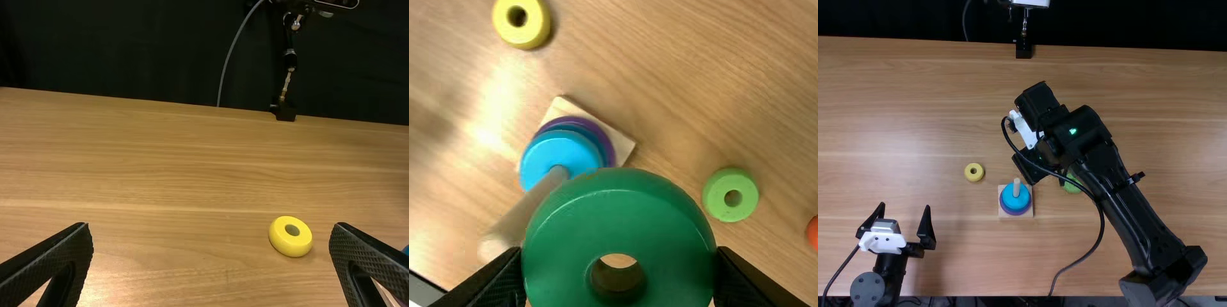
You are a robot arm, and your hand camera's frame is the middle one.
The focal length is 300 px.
Estimate how far from the lens the spot at pixel (424,11) is. (in centimeters) Tell me briefly. Answer: Close to 27.1 cm.
which one closer to camera, the spot at pixel (599,179) or the spot at pixel (755,182)? Answer in a sentence. Answer: The spot at pixel (599,179) is closer to the camera.
i need the depth for the spot at pixel (435,279)
(in centimeters) Answer in a sentence. Answer: The depth is 32.9 cm.
In this picture, how far from the camera is the spot at pixel (492,73), in centimeters? Tell me briefly. Answer: Depth: 28.0 cm.
How far away from the viewer does the spot at pixel (679,142) sit, in centimeters? Tell me briefly. Answer: Somewhere near 28.7 cm.
Check: the spot at pixel (748,52) nearer than 20 cm to camera? Write 1 for yes and 0 for no. Answer: 0
Not the pixel distance, the real one: how far is the spot at pixel (424,11) from the spot at pixel (748,52), in centimeters? Answer in a sentence. Answer: That's roughly 30.0 cm.
Please compute the straight-line distance between the spot at pixel (679,142) and the spot at pixel (435,279). (in centimeters) Tell me briefly. Answer: Close to 30.9 cm.
